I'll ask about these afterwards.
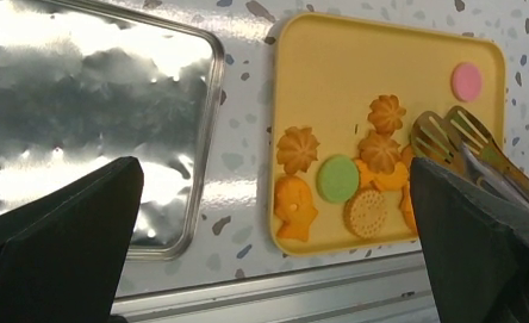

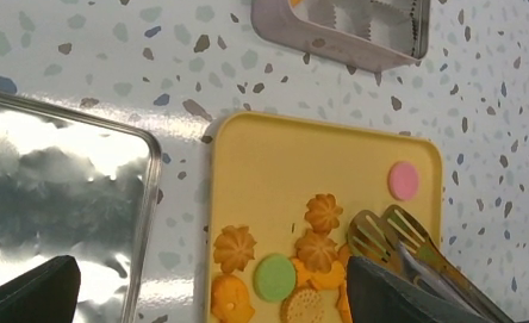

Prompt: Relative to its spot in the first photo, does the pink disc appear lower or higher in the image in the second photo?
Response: lower

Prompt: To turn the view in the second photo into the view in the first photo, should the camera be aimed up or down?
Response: down

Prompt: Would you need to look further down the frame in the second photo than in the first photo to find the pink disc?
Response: yes

